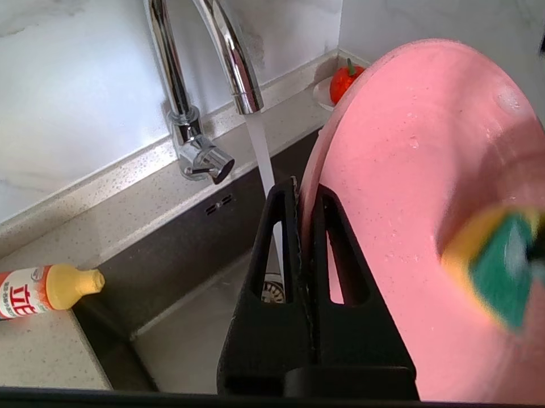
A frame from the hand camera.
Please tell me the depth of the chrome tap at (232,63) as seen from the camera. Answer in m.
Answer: about 0.273 metres
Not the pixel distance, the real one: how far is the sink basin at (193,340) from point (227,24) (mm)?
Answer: about 498 millimetres
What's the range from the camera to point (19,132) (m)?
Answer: about 0.391 metres
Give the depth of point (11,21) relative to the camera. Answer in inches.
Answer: about 13.0 inches
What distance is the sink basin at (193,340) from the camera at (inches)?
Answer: about 23.7 inches
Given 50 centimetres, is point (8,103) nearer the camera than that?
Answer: yes
